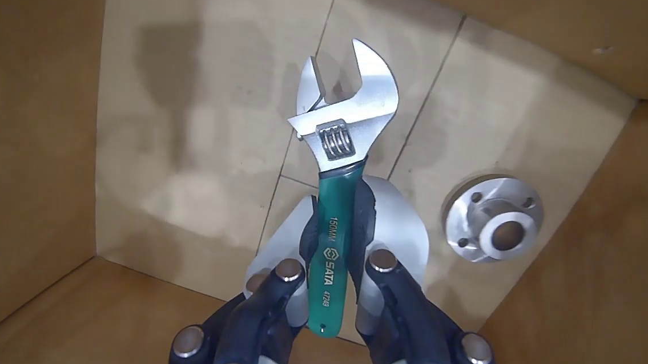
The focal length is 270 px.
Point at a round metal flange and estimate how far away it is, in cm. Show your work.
Pixel: (495, 226)
Edge pixels: (443, 225), (543, 210)
Apparent size = sqrt((543 - 443)^2 + (225 - 210)^2) = 101 px
True size ≈ 5.9 cm
Distance from the camera = focal length * true size / apparent size = 270 * 5.9 / 101 = 15.8 cm
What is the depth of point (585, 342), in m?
0.12
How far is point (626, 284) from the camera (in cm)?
11.0
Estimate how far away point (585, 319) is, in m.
0.12
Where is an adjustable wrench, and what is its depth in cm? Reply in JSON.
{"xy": [340, 137], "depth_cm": 11.3}
